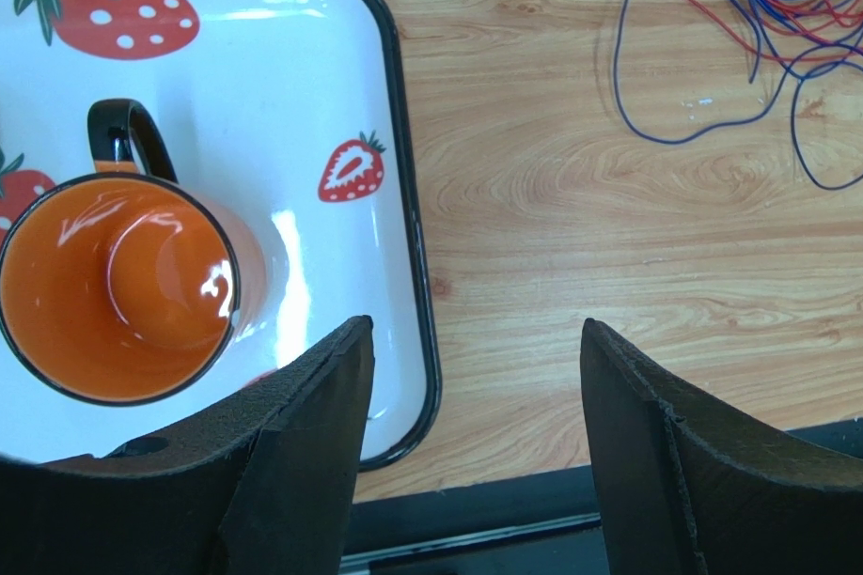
<question>Does dragging the orange mug leftward take it away from the middle of the image?</question>
<answer>yes</answer>
<question>Suppose a hand presses on the camera-view left side of the orange mug and shoves it sideways; will the orange mug go toward the gripper or away from the gripper?</question>
<answer>toward the gripper</answer>
